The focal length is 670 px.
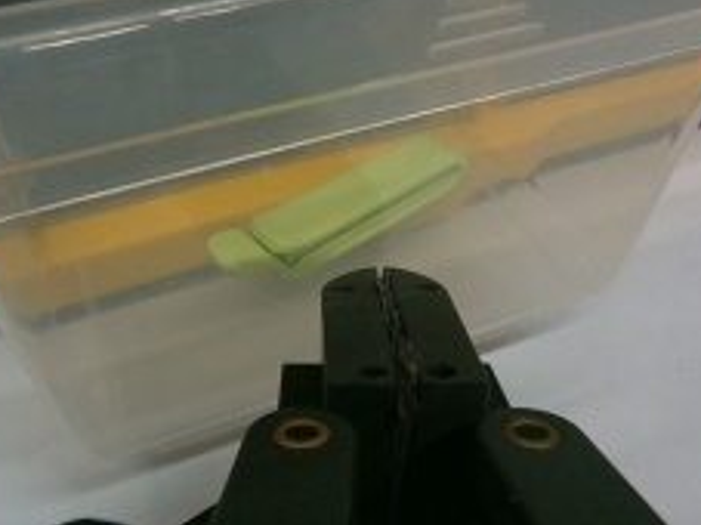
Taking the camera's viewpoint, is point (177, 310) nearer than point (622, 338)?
Yes

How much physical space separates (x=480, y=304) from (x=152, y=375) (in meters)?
0.078

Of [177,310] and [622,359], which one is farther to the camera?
[622,359]

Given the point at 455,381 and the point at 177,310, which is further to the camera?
the point at 177,310

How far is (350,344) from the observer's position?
8.6 cm

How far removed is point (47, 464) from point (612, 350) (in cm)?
13.5

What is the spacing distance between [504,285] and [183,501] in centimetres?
8.6

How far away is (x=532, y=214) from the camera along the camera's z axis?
14.3 cm

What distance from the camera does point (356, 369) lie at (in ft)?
0.265

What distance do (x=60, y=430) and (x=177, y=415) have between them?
0.032 metres

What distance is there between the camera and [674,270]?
0.614ft

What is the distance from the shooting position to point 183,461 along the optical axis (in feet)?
0.461

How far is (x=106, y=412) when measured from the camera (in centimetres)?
12.8

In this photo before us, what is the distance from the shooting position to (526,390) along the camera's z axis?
158 millimetres

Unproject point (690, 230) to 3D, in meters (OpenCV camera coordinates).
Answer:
(0.097, -0.009, 0.198)

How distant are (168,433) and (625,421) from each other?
103 millimetres

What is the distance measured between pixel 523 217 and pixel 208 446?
82mm

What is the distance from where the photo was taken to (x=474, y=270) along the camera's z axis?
14.3cm

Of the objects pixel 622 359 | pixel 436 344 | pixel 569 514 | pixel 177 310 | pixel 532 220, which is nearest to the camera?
pixel 569 514

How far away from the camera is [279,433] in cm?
7.2

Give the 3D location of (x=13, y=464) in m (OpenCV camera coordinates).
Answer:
(-0.074, 0.044, 0.140)

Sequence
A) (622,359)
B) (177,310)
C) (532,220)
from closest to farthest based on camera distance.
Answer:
1. (177,310)
2. (532,220)
3. (622,359)

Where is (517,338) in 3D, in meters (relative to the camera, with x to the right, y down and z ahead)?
(0.041, 0.019, 0.169)
